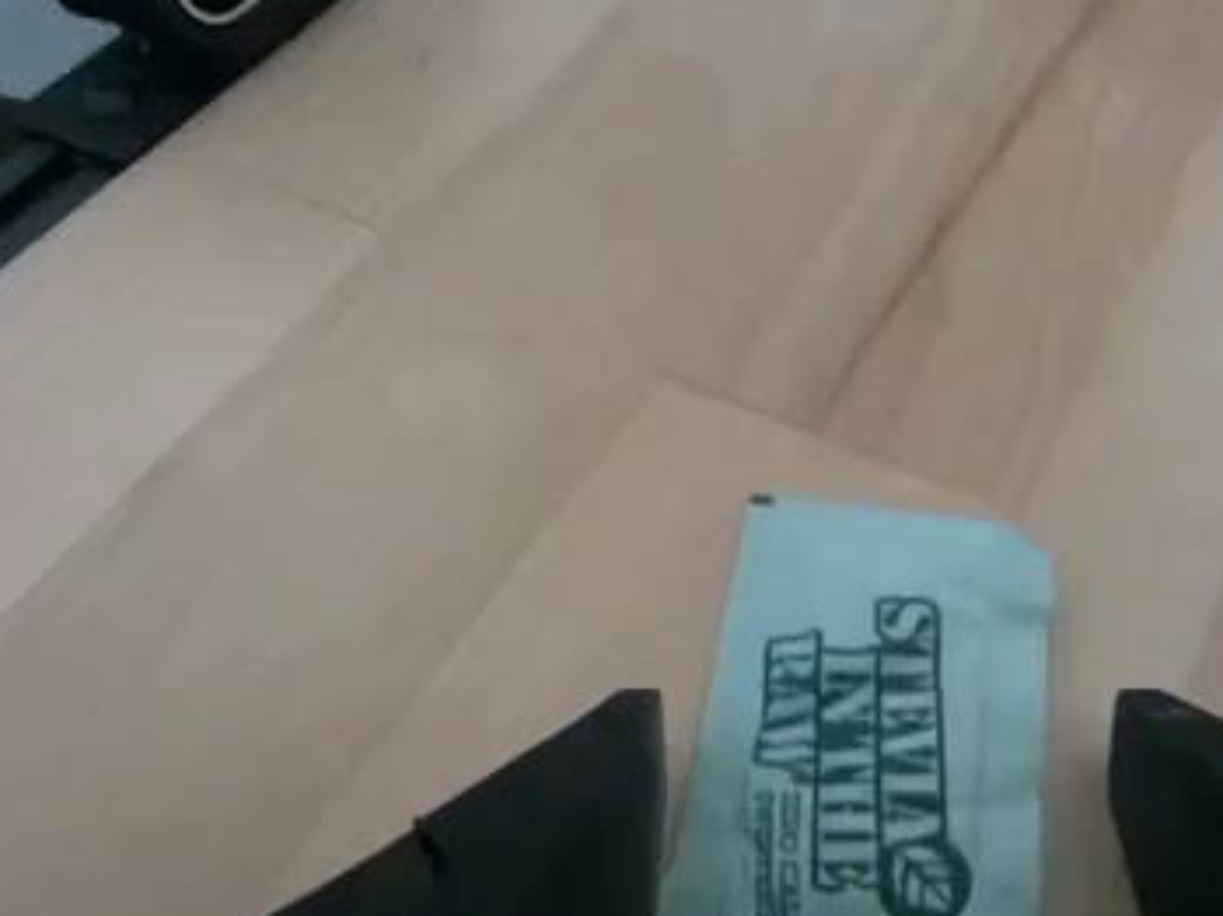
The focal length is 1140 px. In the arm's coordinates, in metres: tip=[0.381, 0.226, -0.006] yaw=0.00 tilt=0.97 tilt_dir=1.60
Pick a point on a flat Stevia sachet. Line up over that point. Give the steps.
Flat Stevia sachet: pixel (857, 812)
Going straight down, the gripper lands at: (880, 747)
Gap right in the image ≈ -0.003 m
Gap up in the image ≈ -0.007 m
Image right, in the arm's axes = (cos(yaw), sin(yaw)) = (cos(0.00), sin(0.00)) = (1.000, 0.000)
Image up, in the arm's axes = (-sin(yaw), cos(yaw)) = (0.000, 1.000)
Move = gap right × image right + gap up × image up = -0.003 × (1.000, 0.000) + (-0.007) × (0.000, 1.000) = (-0.003, -0.007) m
New position = tip + move = (0.381, 0.226) + (-0.003, -0.007) = (0.378, 0.219) m
Length of the move = √((-0.003)² + (-0.007)²) = 0.008 m
Lined up already (within 0.02 m)? 0.008 < 0.02, so yes
